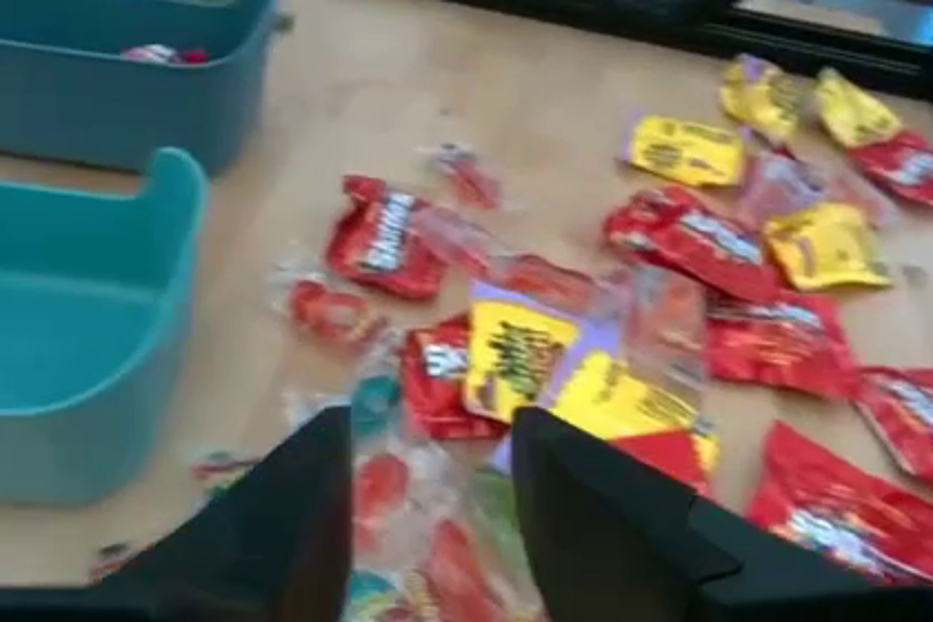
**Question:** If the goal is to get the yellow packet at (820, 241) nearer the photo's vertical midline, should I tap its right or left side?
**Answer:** right

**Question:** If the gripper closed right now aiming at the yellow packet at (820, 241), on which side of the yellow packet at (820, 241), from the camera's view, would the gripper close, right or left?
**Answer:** left

